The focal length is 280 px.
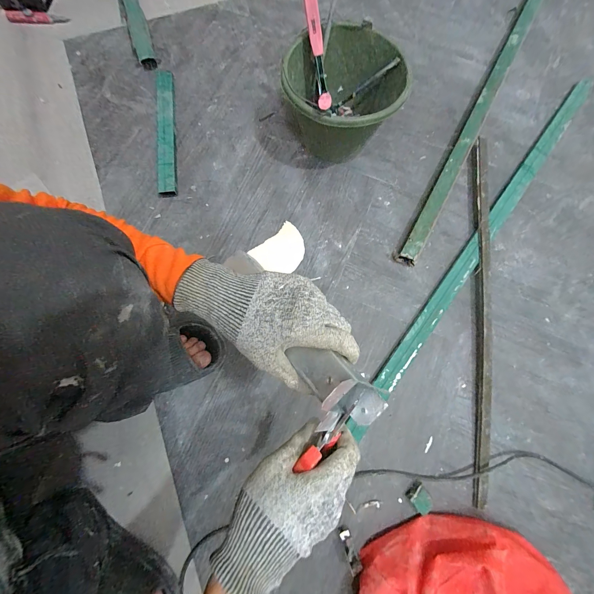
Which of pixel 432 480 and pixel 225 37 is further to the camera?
pixel 225 37

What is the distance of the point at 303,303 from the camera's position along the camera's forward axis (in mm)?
262

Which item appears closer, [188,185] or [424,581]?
[424,581]

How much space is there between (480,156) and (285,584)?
0.987m

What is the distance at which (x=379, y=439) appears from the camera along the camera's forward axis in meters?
0.547

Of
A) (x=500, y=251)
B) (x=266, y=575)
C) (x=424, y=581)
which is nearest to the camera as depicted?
(x=266, y=575)

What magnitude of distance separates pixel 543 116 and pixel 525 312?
0.557 m

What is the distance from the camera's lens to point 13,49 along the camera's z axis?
0.765 meters

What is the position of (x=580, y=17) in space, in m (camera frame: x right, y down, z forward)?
(0.854, -0.844, 0.850)

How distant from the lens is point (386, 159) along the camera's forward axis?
27.64 inches

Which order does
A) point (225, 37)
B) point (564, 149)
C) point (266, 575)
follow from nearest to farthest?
point (266, 575) < point (564, 149) < point (225, 37)

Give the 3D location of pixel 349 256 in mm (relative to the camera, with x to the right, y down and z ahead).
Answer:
(117, -92, 636)

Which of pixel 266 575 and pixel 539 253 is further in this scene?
pixel 539 253

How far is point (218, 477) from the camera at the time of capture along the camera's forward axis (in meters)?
0.527

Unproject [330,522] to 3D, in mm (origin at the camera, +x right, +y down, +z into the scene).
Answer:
(30, 203, 255)

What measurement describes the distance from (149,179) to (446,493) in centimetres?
91.8

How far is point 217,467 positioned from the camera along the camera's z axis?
53.1cm

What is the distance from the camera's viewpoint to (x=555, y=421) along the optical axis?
1.853ft

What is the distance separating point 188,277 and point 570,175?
92.9cm

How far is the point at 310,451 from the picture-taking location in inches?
10.46

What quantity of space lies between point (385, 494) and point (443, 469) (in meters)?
0.120

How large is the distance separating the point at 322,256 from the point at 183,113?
52.3 cm

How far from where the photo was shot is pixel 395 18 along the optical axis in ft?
2.635
